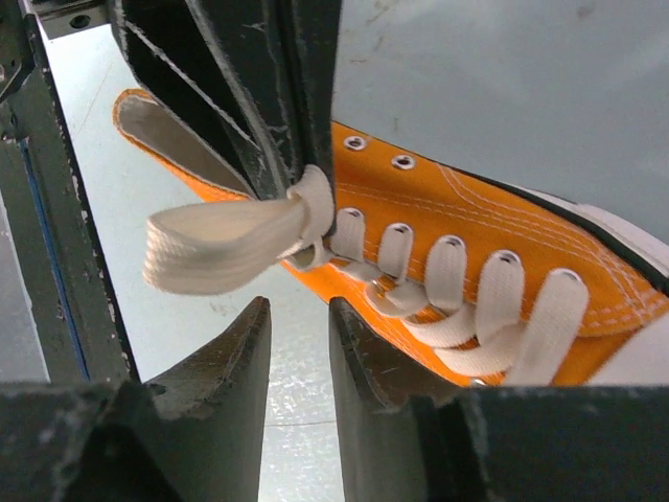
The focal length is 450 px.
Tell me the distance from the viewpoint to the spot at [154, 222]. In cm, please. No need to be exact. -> ~9 cm
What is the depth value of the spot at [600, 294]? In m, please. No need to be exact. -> ~0.13 m
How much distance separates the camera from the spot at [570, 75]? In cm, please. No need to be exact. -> ~17 cm
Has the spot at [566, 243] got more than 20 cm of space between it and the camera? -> no
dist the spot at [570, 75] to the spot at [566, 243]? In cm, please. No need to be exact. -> ~7 cm
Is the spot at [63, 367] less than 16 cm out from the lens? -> no
